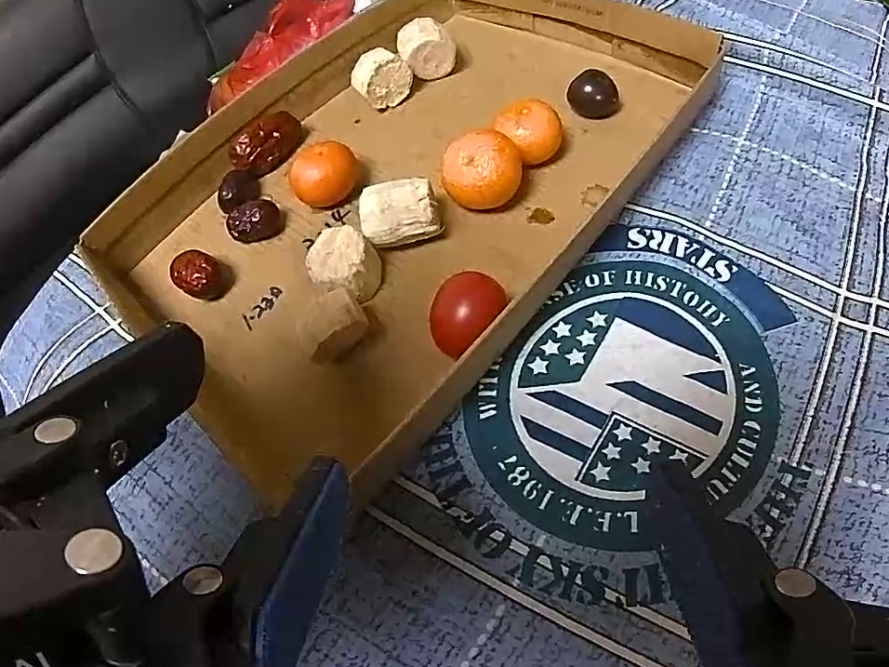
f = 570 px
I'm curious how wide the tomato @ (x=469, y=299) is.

0.031 m

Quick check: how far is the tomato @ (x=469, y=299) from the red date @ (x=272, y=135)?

0.164 m

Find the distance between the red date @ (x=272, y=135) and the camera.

0.280 m

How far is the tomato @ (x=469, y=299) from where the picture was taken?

0.199 m

